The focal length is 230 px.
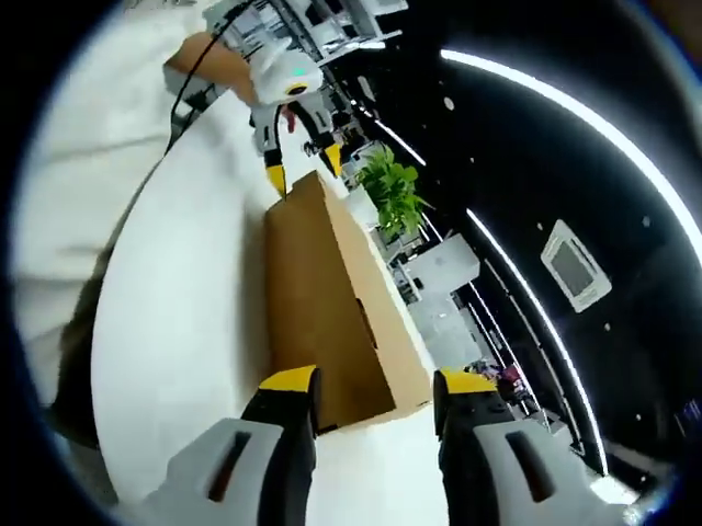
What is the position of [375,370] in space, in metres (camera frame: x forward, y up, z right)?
(0.125, -0.061, 0.003)

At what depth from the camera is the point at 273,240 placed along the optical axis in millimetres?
211

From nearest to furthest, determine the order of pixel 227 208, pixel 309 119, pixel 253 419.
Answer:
pixel 253 419 < pixel 227 208 < pixel 309 119

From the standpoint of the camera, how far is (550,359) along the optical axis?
2.52 meters

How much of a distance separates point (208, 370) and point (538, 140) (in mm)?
3059

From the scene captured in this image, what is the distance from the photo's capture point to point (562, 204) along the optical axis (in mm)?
1840

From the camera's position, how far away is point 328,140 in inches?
9.77

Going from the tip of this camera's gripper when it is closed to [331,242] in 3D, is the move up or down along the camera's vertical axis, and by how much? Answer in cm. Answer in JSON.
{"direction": "up", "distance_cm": 7.5}

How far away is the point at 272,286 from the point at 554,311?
11.380 ft

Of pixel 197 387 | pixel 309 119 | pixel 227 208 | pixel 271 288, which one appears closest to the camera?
pixel 197 387

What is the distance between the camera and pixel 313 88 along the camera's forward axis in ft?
0.68

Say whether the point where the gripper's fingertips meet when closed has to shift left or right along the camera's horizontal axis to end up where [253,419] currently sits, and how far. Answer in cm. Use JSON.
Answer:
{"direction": "left", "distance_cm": 5.2}

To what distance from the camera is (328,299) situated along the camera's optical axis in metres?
0.16

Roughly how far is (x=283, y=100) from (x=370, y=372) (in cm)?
28.8

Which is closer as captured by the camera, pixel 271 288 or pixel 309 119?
pixel 271 288

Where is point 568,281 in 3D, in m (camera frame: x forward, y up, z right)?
(1.796, -0.150, 2.137)

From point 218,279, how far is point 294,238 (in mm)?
86

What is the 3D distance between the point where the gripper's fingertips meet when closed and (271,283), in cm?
12.1

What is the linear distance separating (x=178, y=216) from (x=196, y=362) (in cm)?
8.7

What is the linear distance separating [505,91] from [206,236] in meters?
3.35

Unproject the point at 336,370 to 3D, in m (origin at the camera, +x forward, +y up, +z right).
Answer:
(0.134, -0.065, -0.021)

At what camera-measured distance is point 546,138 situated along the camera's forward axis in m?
1.67

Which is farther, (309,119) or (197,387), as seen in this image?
(309,119)

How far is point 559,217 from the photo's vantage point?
6.355 ft

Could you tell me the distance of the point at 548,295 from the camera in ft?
8.10

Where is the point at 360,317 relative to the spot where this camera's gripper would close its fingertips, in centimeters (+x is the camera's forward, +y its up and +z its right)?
(1.7, 2.4, -1.7)
